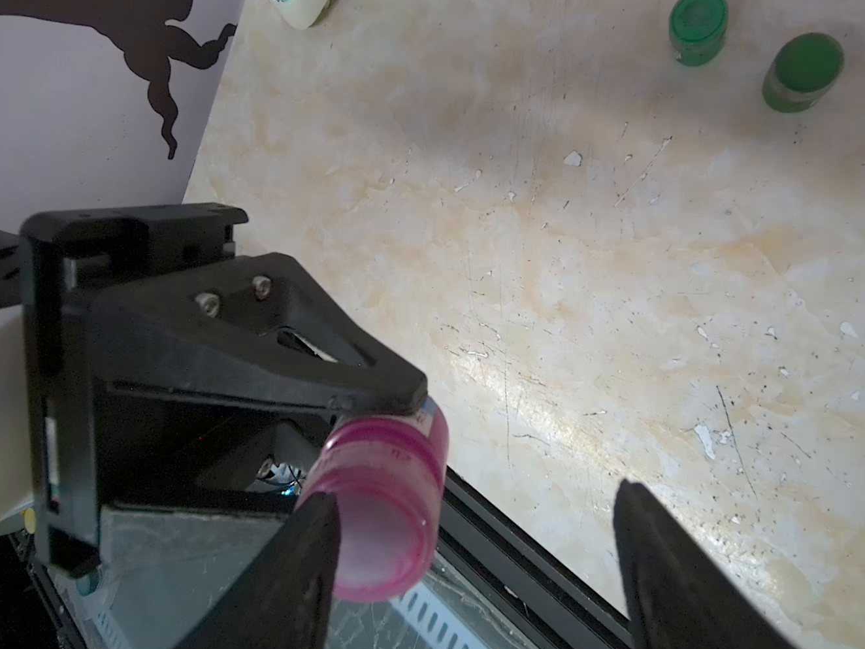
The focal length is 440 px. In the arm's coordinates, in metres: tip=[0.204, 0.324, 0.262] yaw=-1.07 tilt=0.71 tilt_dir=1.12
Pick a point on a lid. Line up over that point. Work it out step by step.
Lid: pixel (385, 515)
Going straight down, the gripper lands at: (628, 369)
Offset right in the picture ≈ -0.019 m
Offset up in the picture ≈ -0.002 m
Picture right, in the arm's axes = (cos(yaw), sin(yaw)) = (cos(-1.07), sin(-1.07)) = (0.480, -0.877)
Picture up, in the arm's axes = (-sin(yaw), cos(yaw)) = (0.877, 0.480)
Move = offset right × picture right + offset up × picture up = -0.019 × (0.480, -0.877) + (-0.002) × (0.877, 0.480) = (-0.011, 0.016) m
Goal = tip + move = (0.204, 0.324) + (-0.011, 0.016) = (0.193, 0.340) m
Distance to move = √((-0.011)² + 0.016²) = 0.019 m
Already lined up (within 0.02 m)? 0.019 < 0.02, so yes
